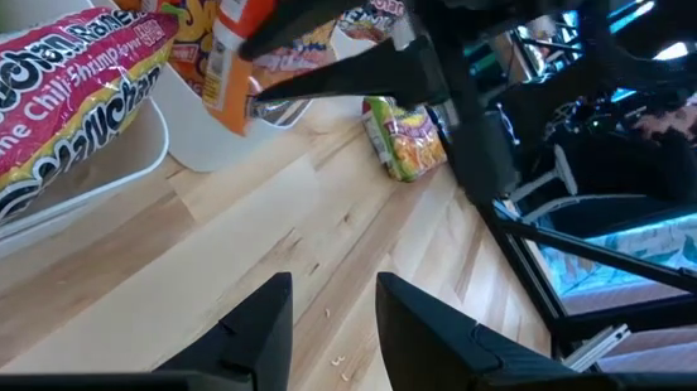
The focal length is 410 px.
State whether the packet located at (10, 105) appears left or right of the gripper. From what I can see, left.
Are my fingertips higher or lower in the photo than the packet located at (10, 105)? In the photo, the fingertips appear lower than the packet located at (10, 105).
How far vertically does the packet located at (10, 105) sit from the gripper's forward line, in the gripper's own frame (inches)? 1.9 in up.
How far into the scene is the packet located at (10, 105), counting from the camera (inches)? About 4.3 in from the camera.
